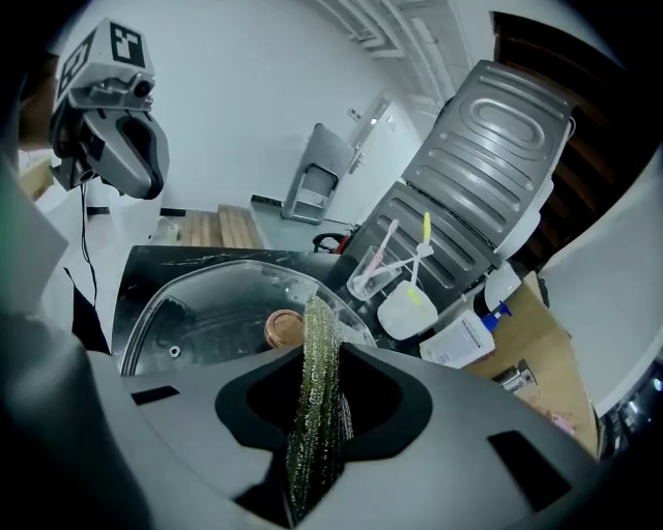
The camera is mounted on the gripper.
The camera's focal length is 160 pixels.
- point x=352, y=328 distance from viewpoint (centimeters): 25
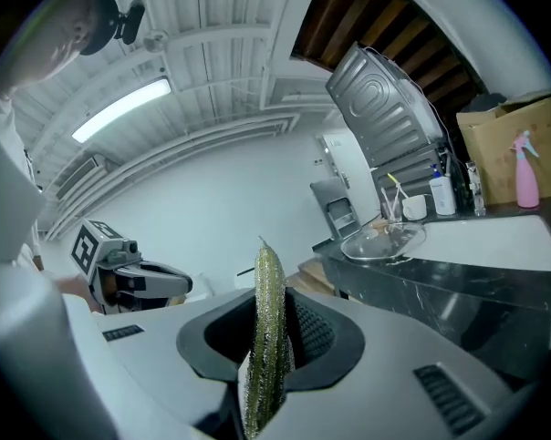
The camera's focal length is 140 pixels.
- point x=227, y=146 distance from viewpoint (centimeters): 213
